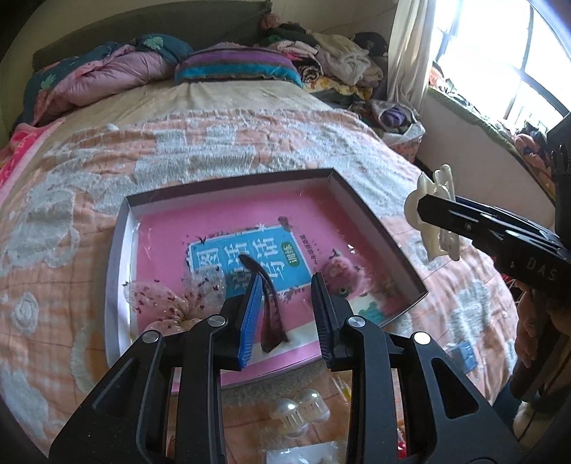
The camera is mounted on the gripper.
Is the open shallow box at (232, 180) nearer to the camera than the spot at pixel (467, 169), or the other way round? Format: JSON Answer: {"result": "open shallow box at (232, 180)"}
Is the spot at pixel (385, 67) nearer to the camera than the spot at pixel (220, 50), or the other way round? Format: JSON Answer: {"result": "spot at pixel (220, 50)"}
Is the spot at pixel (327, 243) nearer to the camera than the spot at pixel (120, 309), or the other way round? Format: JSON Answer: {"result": "spot at pixel (120, 309)"}
